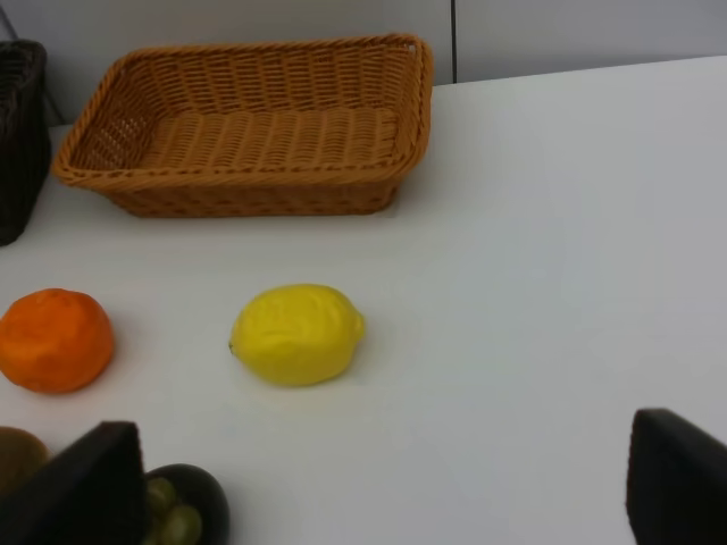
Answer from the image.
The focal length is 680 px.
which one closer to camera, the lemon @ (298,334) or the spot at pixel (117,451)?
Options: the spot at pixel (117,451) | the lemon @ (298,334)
the spot at pixel (117,451)
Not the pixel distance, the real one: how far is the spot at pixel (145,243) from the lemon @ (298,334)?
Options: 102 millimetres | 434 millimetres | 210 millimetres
210 millimetres
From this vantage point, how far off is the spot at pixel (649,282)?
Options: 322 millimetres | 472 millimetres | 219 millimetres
472 millimetres
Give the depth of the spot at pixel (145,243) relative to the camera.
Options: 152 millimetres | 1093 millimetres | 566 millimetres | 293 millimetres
566 millimetres
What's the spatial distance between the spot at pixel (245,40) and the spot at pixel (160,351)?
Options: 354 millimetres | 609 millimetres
354 millimetres
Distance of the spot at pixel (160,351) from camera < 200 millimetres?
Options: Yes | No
No
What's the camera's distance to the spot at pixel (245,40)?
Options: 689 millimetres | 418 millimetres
689 millimetres
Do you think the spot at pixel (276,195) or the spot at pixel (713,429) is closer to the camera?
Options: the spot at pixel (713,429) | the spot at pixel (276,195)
the spot at pixel (713,429)
